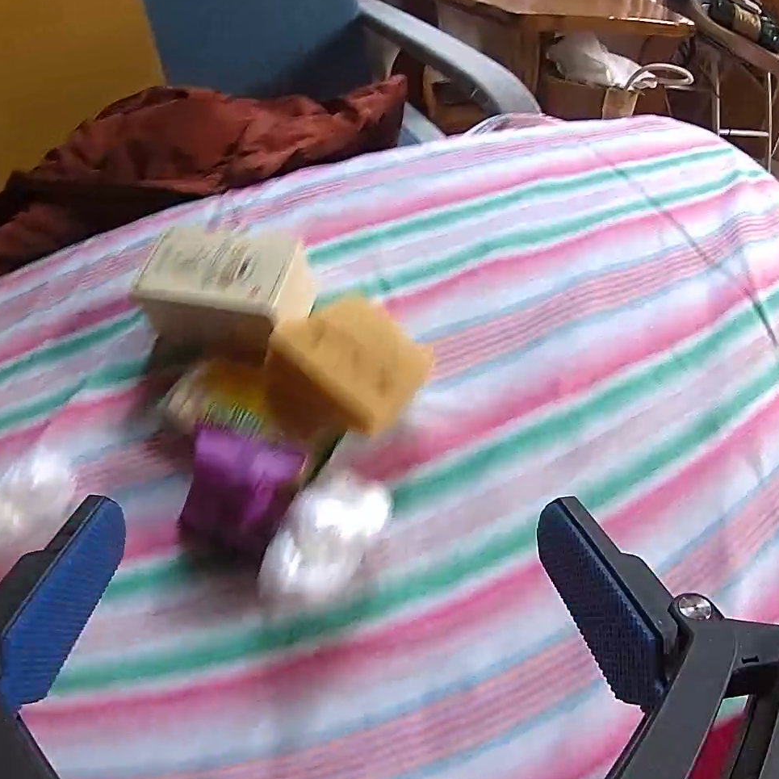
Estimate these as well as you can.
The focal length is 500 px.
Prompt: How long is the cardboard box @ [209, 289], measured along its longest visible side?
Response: I'd say 11 centimeters.

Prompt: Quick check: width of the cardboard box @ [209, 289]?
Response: Something like 7 centimeters.

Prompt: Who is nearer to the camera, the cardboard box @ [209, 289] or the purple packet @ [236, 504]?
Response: The purple packet, by the look of it.

